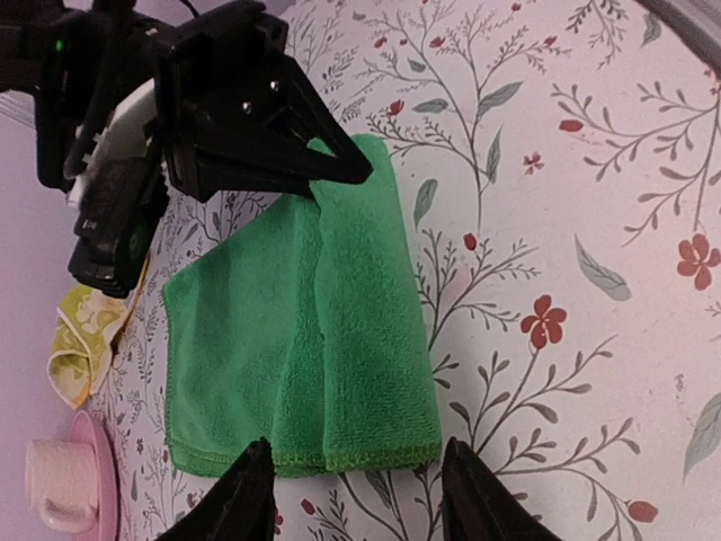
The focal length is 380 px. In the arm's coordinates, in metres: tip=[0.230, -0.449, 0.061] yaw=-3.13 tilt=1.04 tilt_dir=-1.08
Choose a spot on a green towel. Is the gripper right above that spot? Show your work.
Green towel: at (299, 349)
Where the gripper would land: (424, 451)
Error right in the image ≈ -0.056 m
Error up in the image ≈ 0.043 m
Image right, in the arm's axes = (cos(yaw), sin(yaw)) = (cos(-3.13), sin(-3.13)) = (-1.000, -0.012)
Image up, in the arm's axes = (-sin(yaw), cos(yaw)) = (0.012, -1.000)
Move = error right · image right + error up · image up = -0.056 · (-1.000, -0.012) + 0.043 · (0.012, -1.000) = (0.057, -0.042) m
Target = tip + move = (0.230, -0.449) + (0.057, -0.042) = (0.287, -0.491) m
Length of the move = √(0.057² + (-0.042)²) = 0.071 m
Lined up (within 0.02 m)? 0.071 ≥ 0.02, so no
